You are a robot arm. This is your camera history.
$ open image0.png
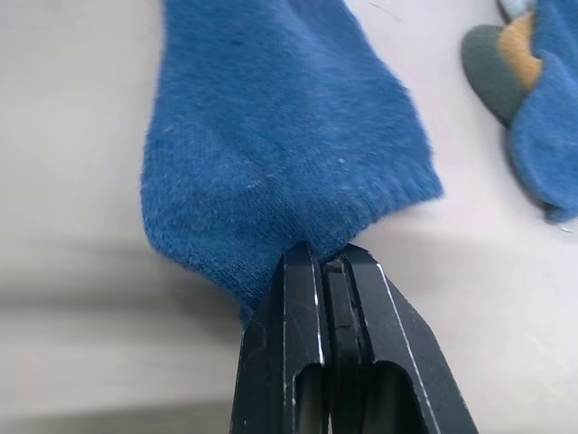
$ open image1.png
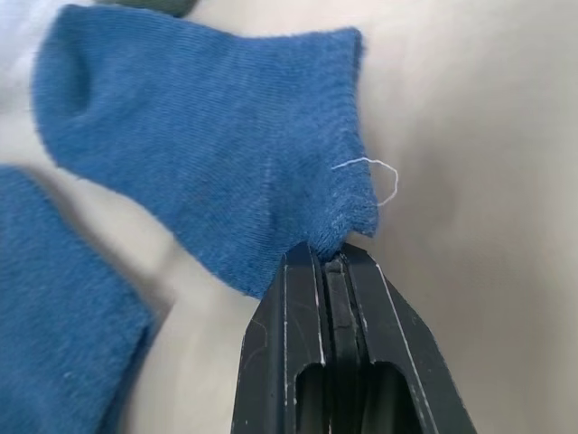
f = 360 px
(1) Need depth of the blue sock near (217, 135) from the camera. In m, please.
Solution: ~0.122 metres
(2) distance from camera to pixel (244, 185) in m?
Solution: ~0.111 metres
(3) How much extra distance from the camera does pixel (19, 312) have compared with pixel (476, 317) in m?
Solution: ~0.044 metres
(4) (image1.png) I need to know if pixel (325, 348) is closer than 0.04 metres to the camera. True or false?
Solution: False
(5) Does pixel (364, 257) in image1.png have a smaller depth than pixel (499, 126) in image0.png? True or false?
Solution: True
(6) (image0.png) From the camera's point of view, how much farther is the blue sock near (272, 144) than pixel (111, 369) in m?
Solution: ~0.023 metres
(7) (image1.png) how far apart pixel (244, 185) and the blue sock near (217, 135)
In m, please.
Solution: ~0.024 metres
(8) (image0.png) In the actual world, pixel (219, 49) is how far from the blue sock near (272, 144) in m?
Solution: ~0.037 metres
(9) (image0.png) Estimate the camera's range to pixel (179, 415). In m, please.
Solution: ~0.080 metres
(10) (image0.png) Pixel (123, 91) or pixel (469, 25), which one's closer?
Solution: Pixel (123, 91)
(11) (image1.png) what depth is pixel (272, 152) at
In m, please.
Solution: ~0.112 metres
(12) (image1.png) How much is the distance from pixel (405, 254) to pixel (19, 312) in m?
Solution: ~0.144 metres
